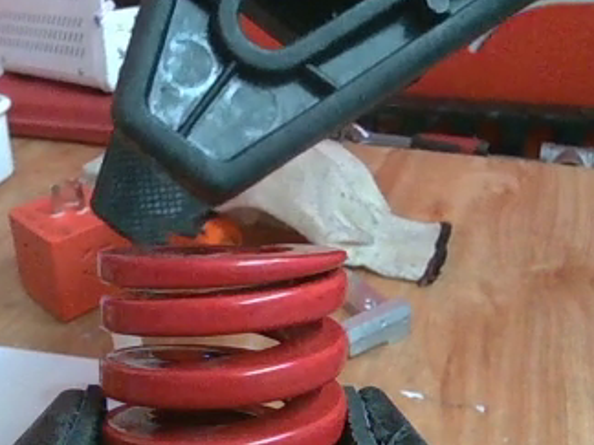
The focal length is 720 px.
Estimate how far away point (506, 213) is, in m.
0.523
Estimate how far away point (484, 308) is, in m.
0.430
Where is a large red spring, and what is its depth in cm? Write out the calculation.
Pixel: (224, 433)
Edge pixels: (105, 423), (343, 423)
Apparent size = 343 − 105 = 238 px
Actual size ≈ 2.7 cm
Depth = focal length × actual size ÷ apparent size = 720 × 2.7 ÷ 238 = 8.2 cm
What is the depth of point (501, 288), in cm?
44.5
